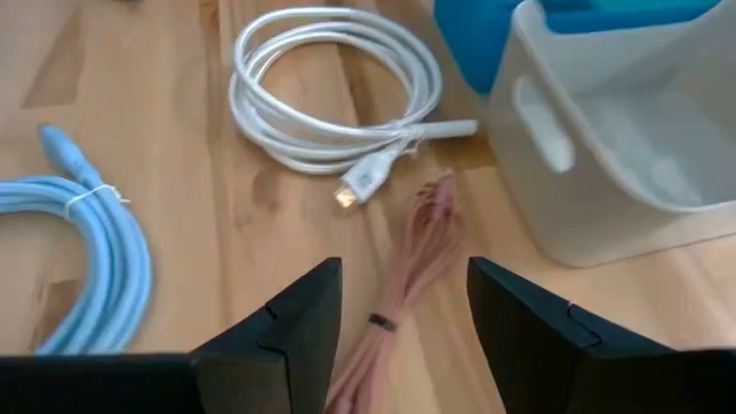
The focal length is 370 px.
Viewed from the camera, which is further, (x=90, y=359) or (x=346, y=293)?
(x=346, y=293)

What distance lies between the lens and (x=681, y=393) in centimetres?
4.1

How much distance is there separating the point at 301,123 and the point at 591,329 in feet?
0.61

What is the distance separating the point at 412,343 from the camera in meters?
0.18

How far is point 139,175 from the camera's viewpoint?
0.22 meters

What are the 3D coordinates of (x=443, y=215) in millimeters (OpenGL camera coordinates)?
(39, -4, -213)

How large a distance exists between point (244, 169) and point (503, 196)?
161mm

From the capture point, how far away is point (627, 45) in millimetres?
245

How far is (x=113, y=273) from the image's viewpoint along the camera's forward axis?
178mm

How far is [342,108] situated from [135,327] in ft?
0.58

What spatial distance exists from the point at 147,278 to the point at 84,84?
16.6 centimetres

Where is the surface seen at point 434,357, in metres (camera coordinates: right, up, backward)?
(0.029, -0.073, -0.181)

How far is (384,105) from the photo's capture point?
0.868ft

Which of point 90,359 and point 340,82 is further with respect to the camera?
point 340,82

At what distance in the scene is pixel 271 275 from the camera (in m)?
0.20

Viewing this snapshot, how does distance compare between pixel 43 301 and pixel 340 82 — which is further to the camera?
pixel 340 82

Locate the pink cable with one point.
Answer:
(405, 289)

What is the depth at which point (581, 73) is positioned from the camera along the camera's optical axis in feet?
0.84
